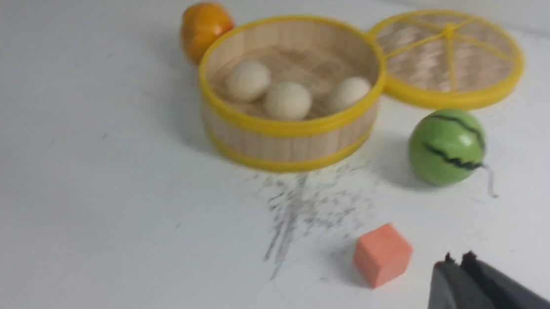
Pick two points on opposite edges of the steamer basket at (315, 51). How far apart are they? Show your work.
Actual span ~ 20.0 cm
Edges: (203, 98), (381, 88)
Span in pixels = sqrt((381 - 203)**2 + (98 - 88)**2) = 178 px
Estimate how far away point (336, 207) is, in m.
0.472
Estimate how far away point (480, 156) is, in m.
0.443
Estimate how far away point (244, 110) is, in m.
0.541
